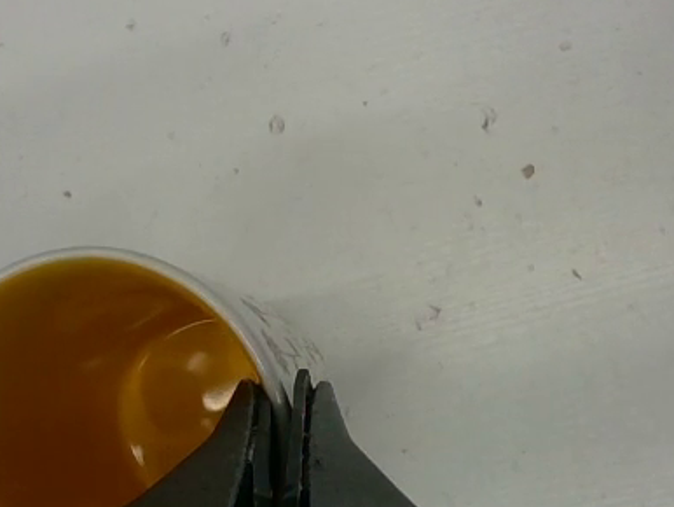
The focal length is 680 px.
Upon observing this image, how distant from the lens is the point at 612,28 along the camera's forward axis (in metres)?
0.296

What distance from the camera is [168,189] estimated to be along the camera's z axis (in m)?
0.301

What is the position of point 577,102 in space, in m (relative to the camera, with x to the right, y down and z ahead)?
(0.100, -0.063, 0.292)

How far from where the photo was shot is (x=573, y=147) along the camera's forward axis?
289 millimetres

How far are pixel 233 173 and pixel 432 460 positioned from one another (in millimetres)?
148

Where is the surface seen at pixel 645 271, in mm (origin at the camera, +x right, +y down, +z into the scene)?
(125, 8, 279)

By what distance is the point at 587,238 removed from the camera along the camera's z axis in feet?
0.928

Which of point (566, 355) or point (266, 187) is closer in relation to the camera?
point (566, 355)

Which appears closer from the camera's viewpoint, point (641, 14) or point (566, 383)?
point (566, 383)

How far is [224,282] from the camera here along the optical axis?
0.291 m

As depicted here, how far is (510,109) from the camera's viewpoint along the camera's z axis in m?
0.294

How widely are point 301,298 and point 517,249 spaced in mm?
92

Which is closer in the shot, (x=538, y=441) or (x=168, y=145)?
(x=538, y=441)

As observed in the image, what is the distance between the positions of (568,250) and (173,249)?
0.547 ft

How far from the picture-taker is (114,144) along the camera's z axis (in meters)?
0.306

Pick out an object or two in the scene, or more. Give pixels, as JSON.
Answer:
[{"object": "glass mug", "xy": [58, 404]}]

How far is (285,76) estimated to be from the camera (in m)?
0.304

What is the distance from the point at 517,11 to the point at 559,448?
184mm
